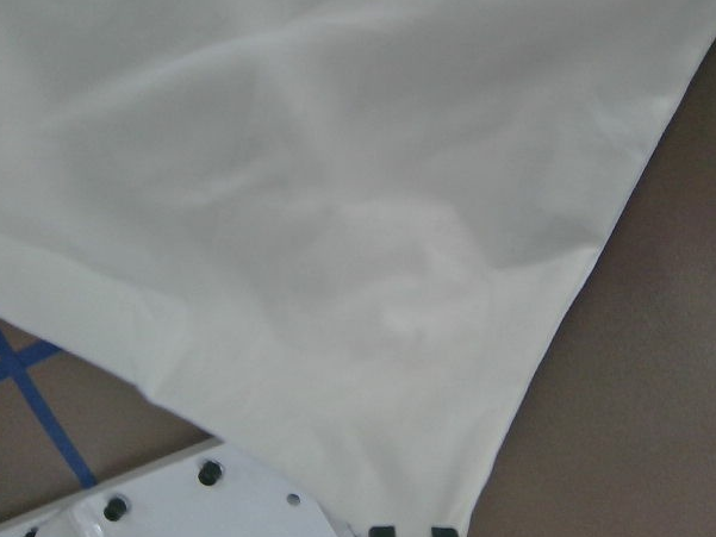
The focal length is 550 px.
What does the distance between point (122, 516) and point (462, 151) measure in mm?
264

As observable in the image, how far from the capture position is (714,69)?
8.23 inches

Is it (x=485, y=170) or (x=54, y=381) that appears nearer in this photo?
(x=485, y=170)

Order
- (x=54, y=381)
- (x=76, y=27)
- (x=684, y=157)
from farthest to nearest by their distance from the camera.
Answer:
1. (x=54, y=381)
2. (x=76, y=27)
3. (x=684, y=157)

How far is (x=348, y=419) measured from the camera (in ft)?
0.846

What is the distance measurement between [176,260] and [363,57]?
12.6 centimetres

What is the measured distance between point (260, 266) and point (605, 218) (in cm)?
15.2

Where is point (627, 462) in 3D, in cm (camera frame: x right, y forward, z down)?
(12.6, 25.6, 9.1)

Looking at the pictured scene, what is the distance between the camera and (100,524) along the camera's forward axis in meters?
0.308

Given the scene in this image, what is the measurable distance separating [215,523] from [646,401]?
0.226 metres

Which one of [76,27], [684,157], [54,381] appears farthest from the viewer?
[54,381]

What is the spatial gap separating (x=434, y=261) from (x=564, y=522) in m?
0.146

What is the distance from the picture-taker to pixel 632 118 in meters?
0.220

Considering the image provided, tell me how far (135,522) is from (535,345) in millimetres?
235

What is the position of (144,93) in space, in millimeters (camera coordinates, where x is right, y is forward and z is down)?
(-95, 245, -78)

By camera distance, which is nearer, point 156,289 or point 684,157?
point 684,157

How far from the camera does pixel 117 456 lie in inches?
11.75

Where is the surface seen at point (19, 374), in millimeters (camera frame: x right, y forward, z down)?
(-180, 296, 56)

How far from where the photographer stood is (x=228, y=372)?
0.261 meters

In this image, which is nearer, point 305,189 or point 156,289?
point 305,189

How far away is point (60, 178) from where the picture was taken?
0.260m

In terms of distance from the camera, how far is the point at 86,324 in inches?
10.68

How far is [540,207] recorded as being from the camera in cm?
23.3
